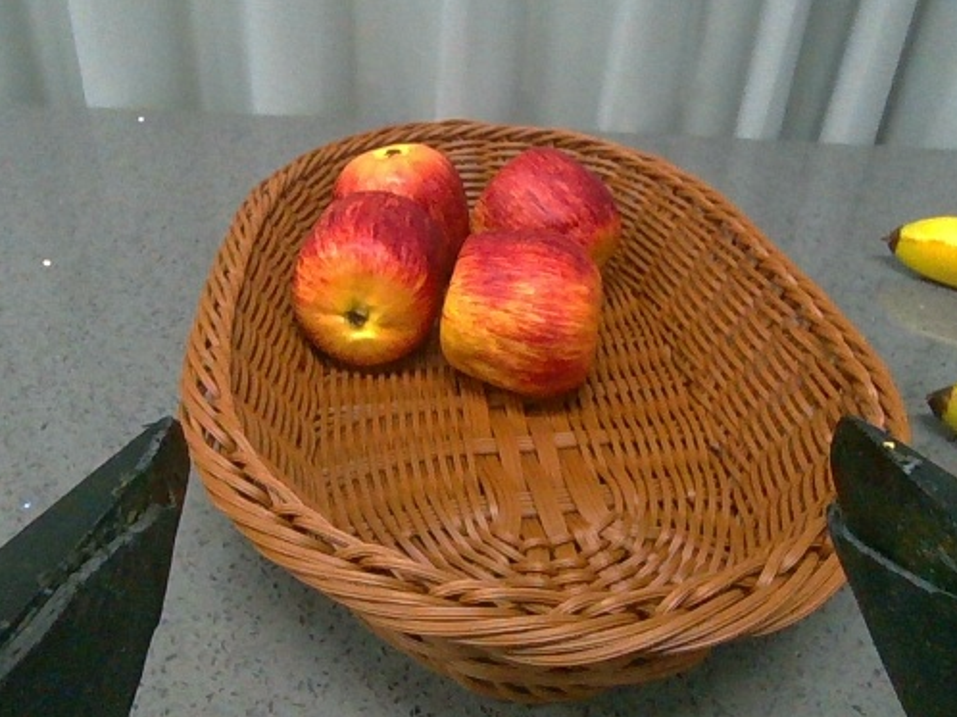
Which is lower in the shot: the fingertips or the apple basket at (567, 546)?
the apple basket at (567, 546)
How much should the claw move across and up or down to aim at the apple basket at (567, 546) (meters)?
0.038 m right / 0.139 m down
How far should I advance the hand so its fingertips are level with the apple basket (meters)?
0.098 m
